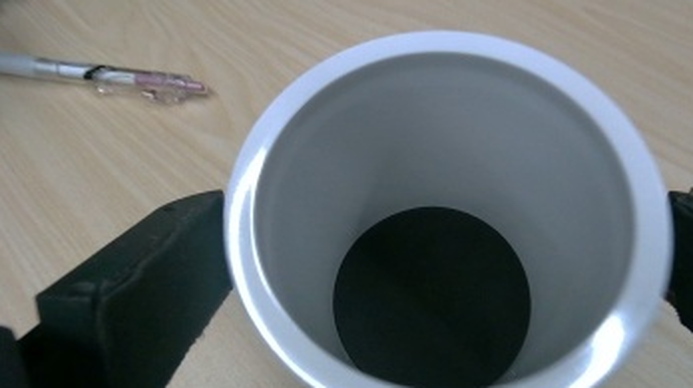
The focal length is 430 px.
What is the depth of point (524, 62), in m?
0.098
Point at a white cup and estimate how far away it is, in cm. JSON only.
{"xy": [439, 120], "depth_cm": 10.6}
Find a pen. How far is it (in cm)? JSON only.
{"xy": [166, 88], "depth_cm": 22.4}
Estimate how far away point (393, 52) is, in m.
0.096
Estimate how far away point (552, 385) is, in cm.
6.0
